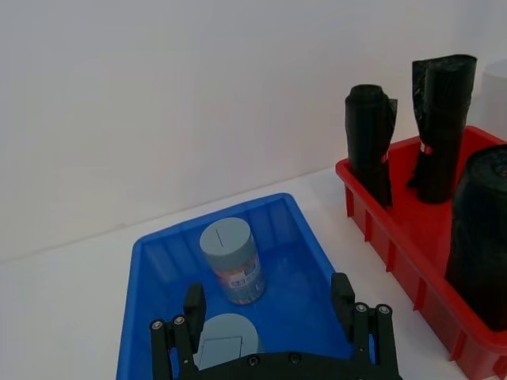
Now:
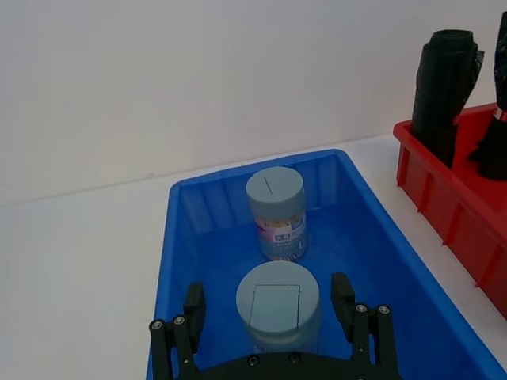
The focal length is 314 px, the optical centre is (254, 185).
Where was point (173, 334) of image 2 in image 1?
on the gripper
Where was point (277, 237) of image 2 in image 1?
[233, 283]
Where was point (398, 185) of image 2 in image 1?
[348, 216]
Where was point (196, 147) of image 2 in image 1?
[160, 196]
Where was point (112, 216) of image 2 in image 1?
[84, 271]
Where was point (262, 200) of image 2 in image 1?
[214, 253]
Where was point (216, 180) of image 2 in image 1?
[175, 233]
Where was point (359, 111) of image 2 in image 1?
[309, 147]
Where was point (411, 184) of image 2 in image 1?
[358, 216]
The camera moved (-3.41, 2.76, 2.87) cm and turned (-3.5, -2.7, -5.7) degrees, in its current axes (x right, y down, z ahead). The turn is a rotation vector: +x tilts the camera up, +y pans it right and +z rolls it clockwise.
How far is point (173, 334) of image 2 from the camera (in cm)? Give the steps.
In image 1: it moves with the camera, so can't triangulate
Depth: about 15.8 cm
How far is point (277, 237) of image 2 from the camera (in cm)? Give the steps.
In image 1: (233, 283)
Lens distortion: small
Without the rotation = (233, 283) rotated by (3.5, 2.7, 5.7) degrees = (240, 260)
Shift in x = 240 - 277 = -37 px
Pixels from centre = 240 - 254 = -14 px
Depth = (focal length * move right - pixels from centre * move ahead) / shift = (314 * (-3.41) - (-14) * 2.87) / (-37) = (-1070.74 - (-40.18)) / (-37) = -1030.56 / (-37) = 27.9 cm
